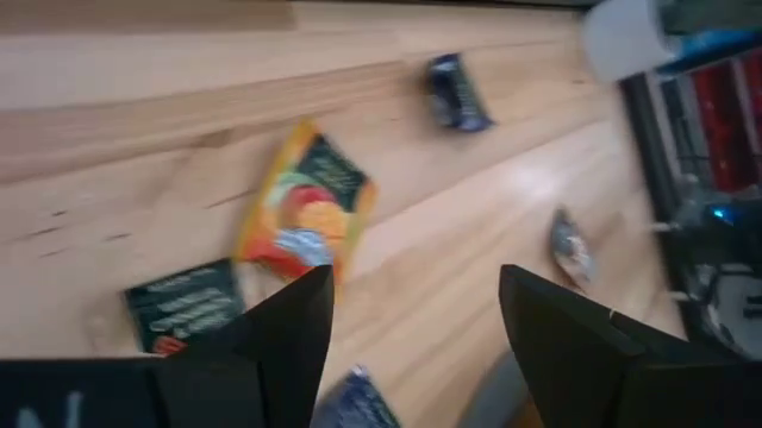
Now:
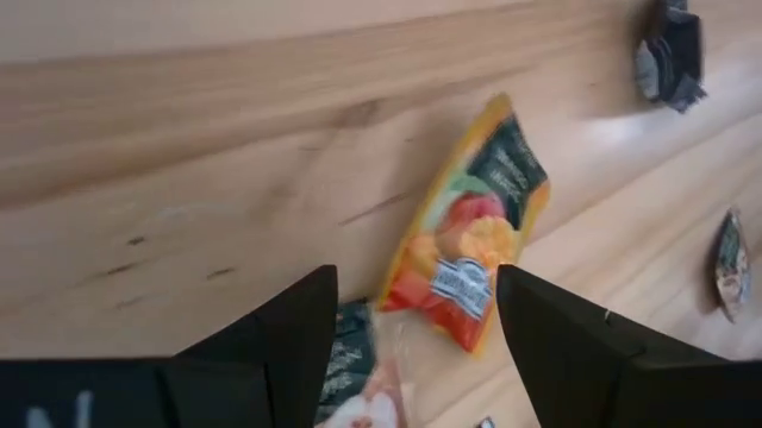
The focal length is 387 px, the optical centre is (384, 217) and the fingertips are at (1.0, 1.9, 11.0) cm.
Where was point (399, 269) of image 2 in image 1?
[250, 234]
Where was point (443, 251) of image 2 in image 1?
[283, 222]
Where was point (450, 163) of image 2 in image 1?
[280, 165]
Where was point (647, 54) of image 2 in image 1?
[435, 97]
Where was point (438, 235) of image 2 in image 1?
[278, 212]
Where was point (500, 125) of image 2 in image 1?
[313, 139]
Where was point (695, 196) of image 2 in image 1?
[519, 196]
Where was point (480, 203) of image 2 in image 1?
[311, 192]
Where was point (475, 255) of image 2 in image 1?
[312, 226]
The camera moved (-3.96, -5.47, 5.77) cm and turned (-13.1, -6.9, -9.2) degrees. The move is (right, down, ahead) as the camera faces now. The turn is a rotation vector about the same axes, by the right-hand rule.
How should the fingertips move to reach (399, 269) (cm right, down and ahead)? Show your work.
In image 1: (250, 234)
Lens distortion: small
Corrected for the turn = (250, 234) rotated by (13.1, 6.9, 9.2) degrees = (304, 128)
Parallax in y = 128 − 269 = -141 px
Pixels from centre = 128 − 217 = -89 px
Depth = (focal length × move down − pixels from centre × move ahead) ÷ parallax = (387 × (-5.47) − (-89) × 5.77) ÷ (-141) = (-2116.89 − (-513.53)) ÷ (-141) = -1603.36 ÷ (-141) = 11.4 cm
Right of the camera = (x − centre x) × depth ÷ focal length = (399 − 384) × 11.4 ÷ 387 = 0.4 cm
Down from the camera = (y − centre y) × depth ÷ focal length = (269 − 217) × 11.4 ÷ 387 = 1.5 cm
Offset = (right, down, depth) − fingertips = (0.4, 1.5, 11.4) − (1.0, 1.9, 11.0) = (-0.6, -0.4, 0.4) cm
If I closed now, would that point be between the fingertips? maybe
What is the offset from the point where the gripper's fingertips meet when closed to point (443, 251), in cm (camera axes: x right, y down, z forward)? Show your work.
In image 1: (283, 222)
Lens distortion: small
Corrected for the turn = (283, 222) rotated by (13.1, 6.9, 9.2) degrees = (337, 121)
Parallax in y = 121 − 251 = -130 px
Pixels from centre = 121 − 217 = -96 px
Depth = (focal length × move down − pixels from centre × move ahead) ÷ parallax = (387 × (-5.47) − (-96) × 5.77) ÷ (-130) = (-2116.89 − (-553.92)) ÷ (-130) = -1562.97 ÷ (-130) = 12.0 cm
Right of the camera = (x − centre x) × depth ÷ focal length = (443 − 384) × 12.0 ÷ 387 = 1.8 cm
Down from the camera = (y − centre y) × depth ÷ focal length = (251 − 217) × 12.0 ÷ 387 = 1.1 cm
Offset = (right, down, depth) − fingertips = (1.8, 1.1, 12.0) − (1.0, 1.9, 11.0) = (0.8, -0.8, 1.0) cm
If I closed now, would that point be between the fingertips? maybe
